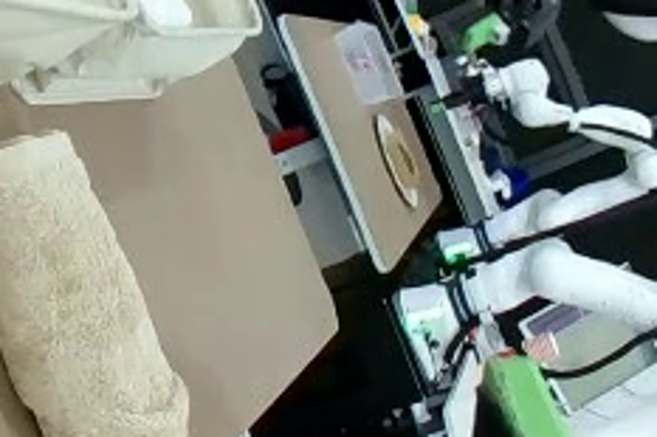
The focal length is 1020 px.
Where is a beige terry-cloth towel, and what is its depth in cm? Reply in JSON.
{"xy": [105, 393], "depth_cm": 55.8}
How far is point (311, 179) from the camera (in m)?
2.320
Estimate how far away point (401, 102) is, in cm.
298.5
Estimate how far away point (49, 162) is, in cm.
59.3
